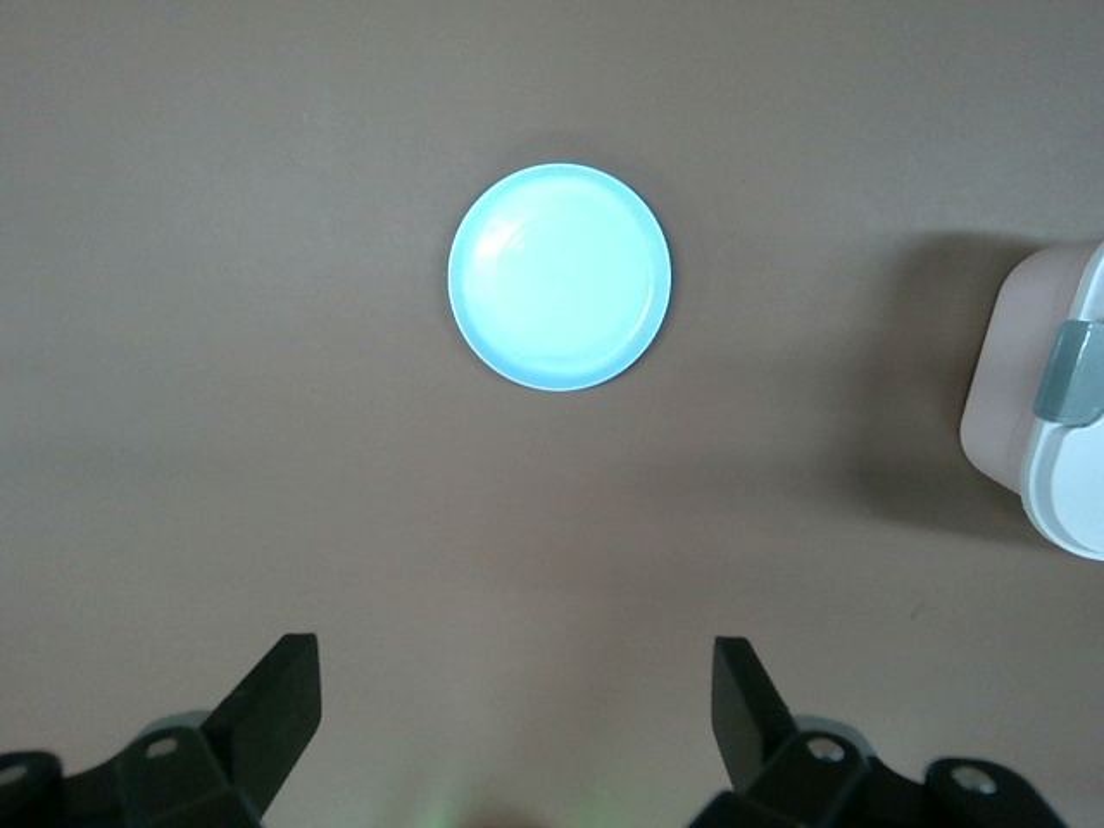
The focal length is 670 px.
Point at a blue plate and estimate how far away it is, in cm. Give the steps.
Pixel: (561, 259)
Endpoints: (559, 164), (559, 390)
Apparent span = 390 − 164 = 226 px
True span ≈ 18.5 cm
Distance from the camera = focal length × true span ÷ apparent span = 670 × 18.5 ÷ 226 = 54.8 cm
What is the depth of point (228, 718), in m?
0.12
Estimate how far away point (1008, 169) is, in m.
0.53
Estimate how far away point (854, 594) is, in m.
0.61
